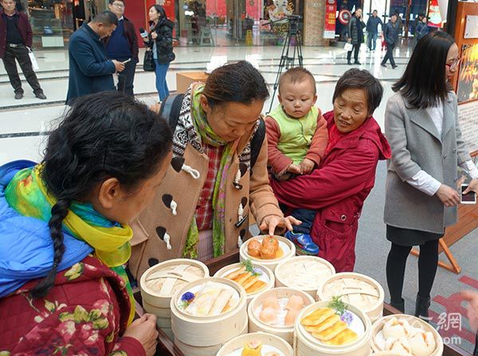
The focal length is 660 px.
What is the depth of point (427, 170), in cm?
250.4
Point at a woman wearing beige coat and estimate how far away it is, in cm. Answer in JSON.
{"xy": [211, 176], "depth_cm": 198.5}
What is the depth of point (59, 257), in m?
1.297
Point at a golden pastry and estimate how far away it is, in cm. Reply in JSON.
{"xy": [317, 316], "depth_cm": 157.1}
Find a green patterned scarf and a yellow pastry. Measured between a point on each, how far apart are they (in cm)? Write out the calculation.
Green patterned scarf: pixel (218, 181), depth ~ 198.3 cm
Yellow pastry: pixel (323, 324), depth ~ 154.2 cm
Gap across the image ~ 41.7 cm
Depth gap = 198.3 - 154.2 = 44.1 cm
Straight-line distance = sqrt(gap across the image**2 + depth gap**2) = sqrt(41.7**2 + 44.1**2) = 60.7 cm
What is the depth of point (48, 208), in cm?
136.7
